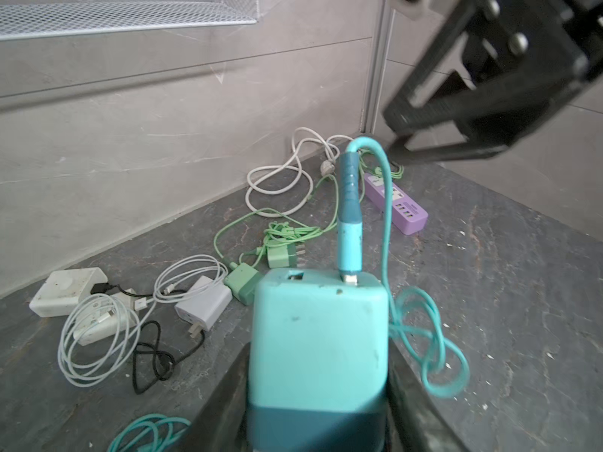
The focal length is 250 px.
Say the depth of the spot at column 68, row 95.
0.350 m, roughly.
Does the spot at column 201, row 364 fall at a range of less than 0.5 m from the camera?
yes
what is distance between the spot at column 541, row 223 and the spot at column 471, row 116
They're about 0.531 m apart.
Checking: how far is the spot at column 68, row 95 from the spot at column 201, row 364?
~0.370 m
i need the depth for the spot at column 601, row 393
It's about 0.279 m away.
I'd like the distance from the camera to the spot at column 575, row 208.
Roughly 0.490 m from the viewpoint.
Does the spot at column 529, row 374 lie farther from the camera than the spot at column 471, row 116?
yes
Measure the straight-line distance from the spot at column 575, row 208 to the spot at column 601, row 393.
The distance is about 0.378 m.
